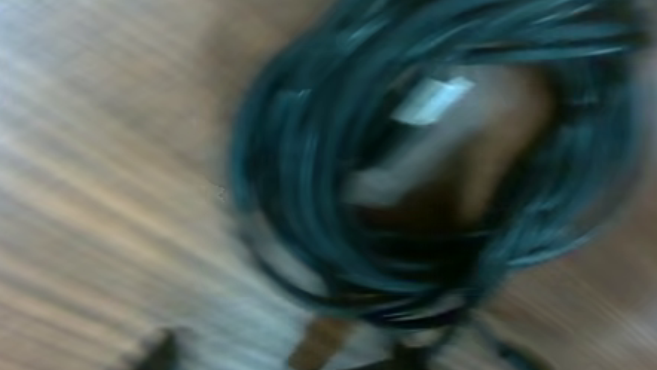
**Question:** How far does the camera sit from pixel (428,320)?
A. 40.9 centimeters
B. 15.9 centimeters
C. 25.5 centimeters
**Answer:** B

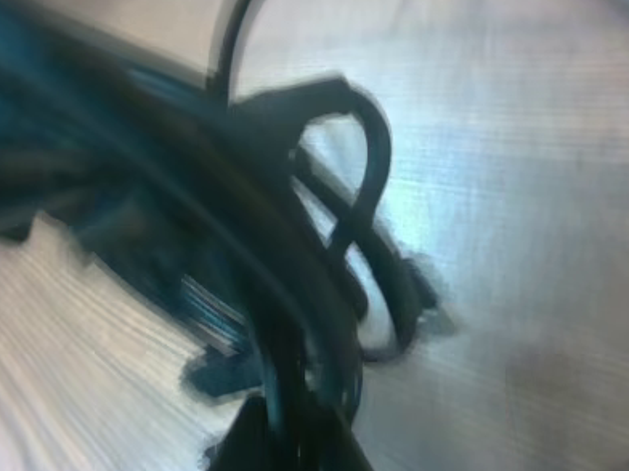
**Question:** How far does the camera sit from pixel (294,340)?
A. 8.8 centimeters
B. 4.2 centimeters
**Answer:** A

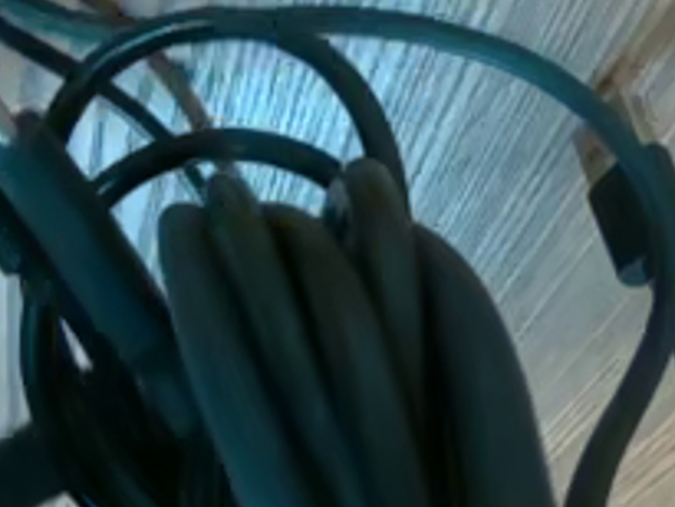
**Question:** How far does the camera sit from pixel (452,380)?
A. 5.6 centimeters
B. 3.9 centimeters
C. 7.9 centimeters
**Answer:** C

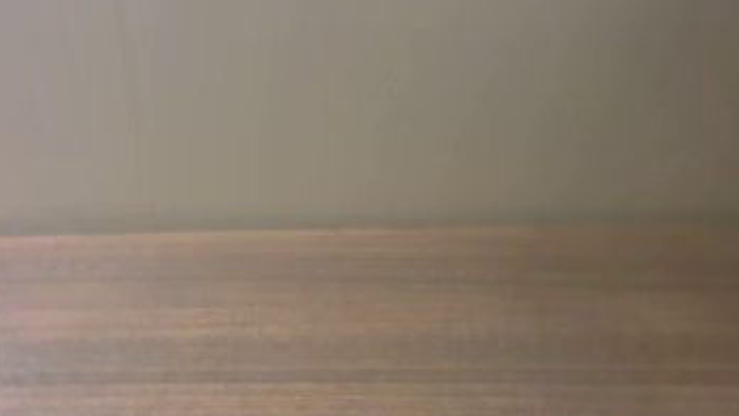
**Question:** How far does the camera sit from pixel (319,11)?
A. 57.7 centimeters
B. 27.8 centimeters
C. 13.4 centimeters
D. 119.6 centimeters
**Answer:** A

